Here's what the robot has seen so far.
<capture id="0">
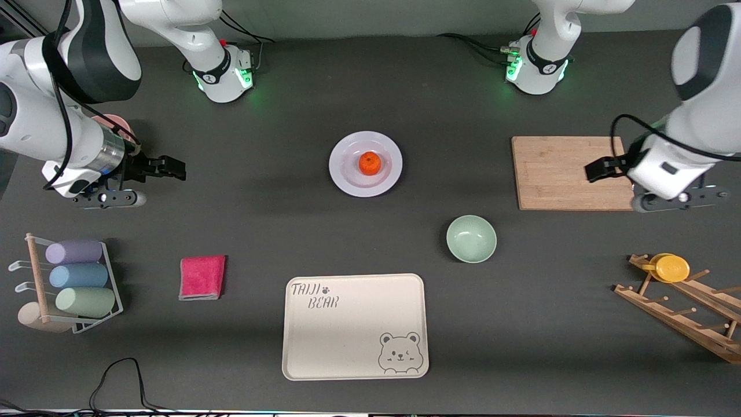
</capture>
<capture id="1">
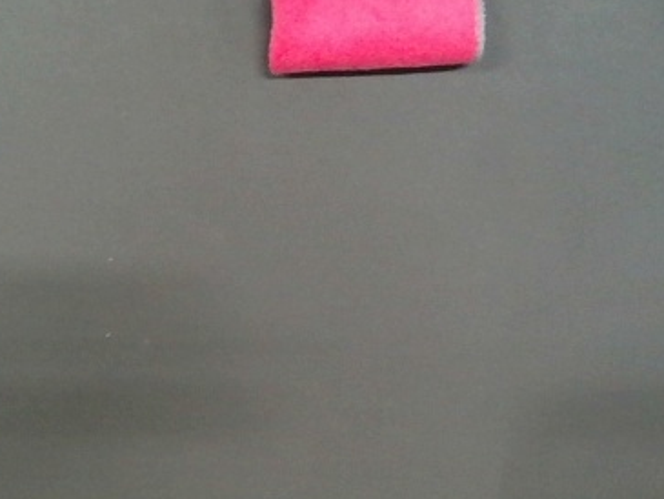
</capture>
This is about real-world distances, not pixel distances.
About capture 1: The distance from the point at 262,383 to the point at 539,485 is 0.208 meters.
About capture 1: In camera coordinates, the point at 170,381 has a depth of 0.465 meters.
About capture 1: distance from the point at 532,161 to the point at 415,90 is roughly 0.084 meters
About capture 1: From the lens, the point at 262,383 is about 0.468 meters away.
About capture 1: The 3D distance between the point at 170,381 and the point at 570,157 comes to 0.292 meters.
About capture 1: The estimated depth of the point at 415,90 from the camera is 0.435 meters.
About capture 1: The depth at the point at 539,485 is 0.494 meters.
